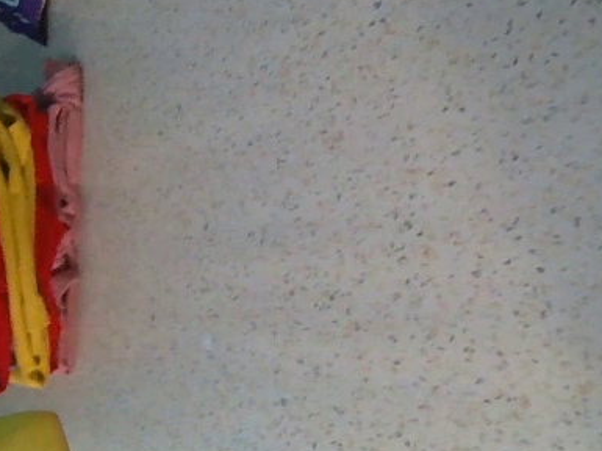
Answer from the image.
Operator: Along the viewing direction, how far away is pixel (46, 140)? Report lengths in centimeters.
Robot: 49.8 cm
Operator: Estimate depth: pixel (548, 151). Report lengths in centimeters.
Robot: 22.2 cm
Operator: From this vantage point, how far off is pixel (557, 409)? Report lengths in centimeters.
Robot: 21.8 cm
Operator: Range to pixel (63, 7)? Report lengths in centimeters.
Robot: 54.5 cm
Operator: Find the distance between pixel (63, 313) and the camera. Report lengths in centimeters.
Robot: 50.4 cm
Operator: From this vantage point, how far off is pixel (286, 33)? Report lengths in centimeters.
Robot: 33.1 cm
